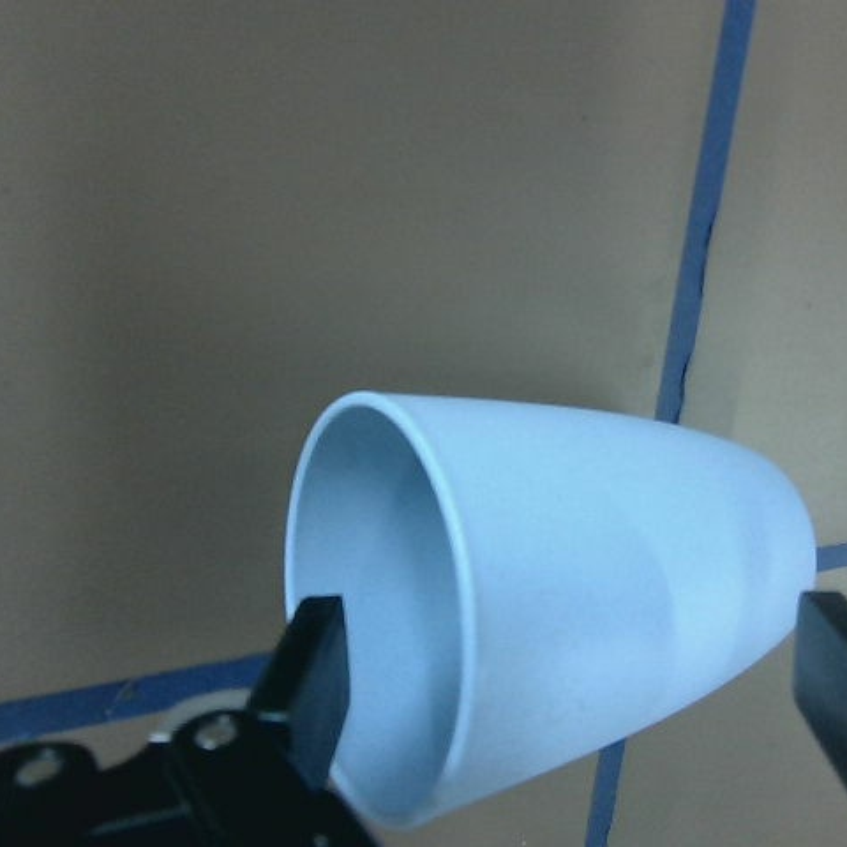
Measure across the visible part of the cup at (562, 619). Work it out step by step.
True size ≈ 6.6 cm
Opposite edges: (504, 403), (597, 747)
Size in the image = √((597 − 504)² + (747 − 403)²) = 356 px
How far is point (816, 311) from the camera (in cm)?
25.2
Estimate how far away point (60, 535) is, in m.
0.167
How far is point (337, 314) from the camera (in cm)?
18.1
